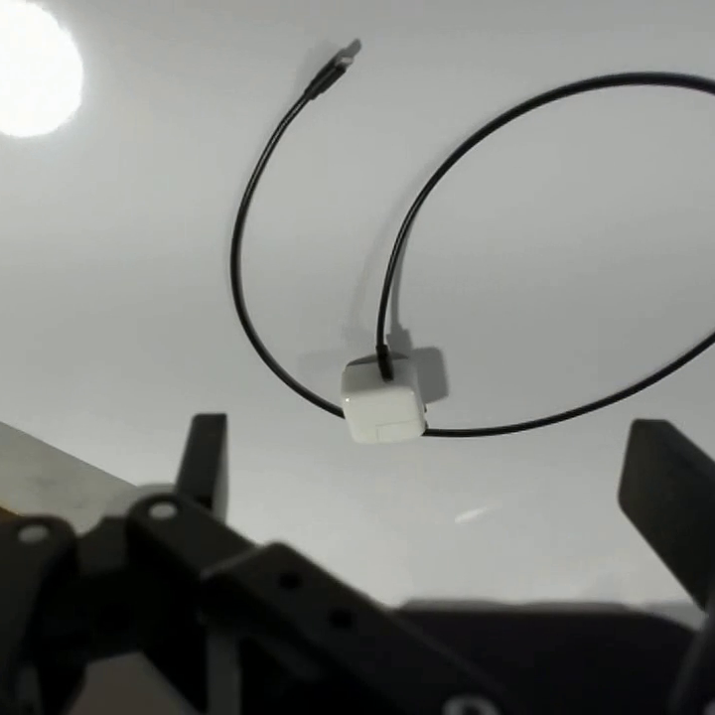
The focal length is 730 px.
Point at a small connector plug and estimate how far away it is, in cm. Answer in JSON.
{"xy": [340, 67], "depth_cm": 32.1}
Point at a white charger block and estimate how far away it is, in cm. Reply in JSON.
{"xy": [386, 407], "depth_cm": 42.7}
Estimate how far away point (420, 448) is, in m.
0.491
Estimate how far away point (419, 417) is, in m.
0.429
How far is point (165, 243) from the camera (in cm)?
39.4
